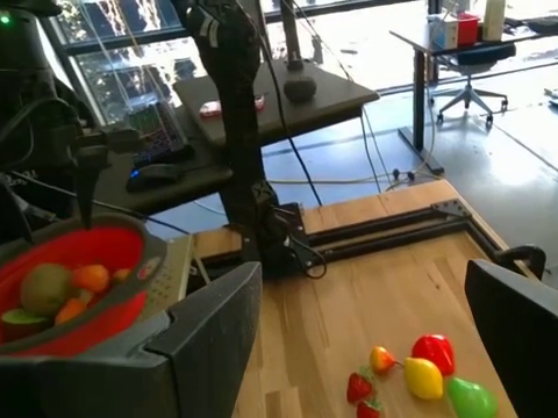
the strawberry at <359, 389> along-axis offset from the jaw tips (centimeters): 26.2
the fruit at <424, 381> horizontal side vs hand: right
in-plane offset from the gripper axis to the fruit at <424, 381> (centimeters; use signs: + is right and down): 9.9, 30.3
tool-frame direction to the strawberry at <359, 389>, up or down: down
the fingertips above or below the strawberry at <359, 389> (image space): above
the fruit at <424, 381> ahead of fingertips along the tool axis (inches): 10.2
